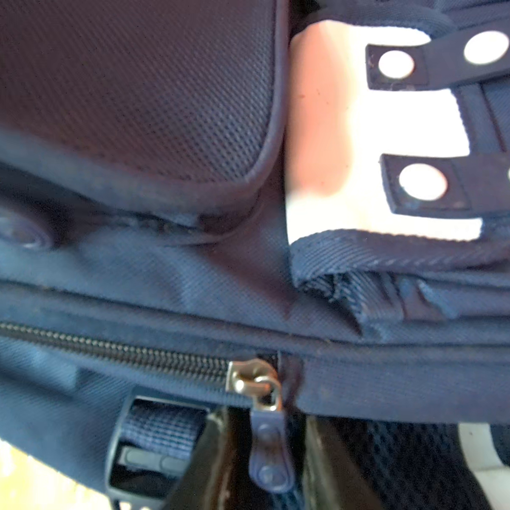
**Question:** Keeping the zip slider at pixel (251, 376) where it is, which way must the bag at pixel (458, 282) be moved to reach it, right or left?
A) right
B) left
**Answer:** B

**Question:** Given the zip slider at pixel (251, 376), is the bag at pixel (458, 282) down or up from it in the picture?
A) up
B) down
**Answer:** A

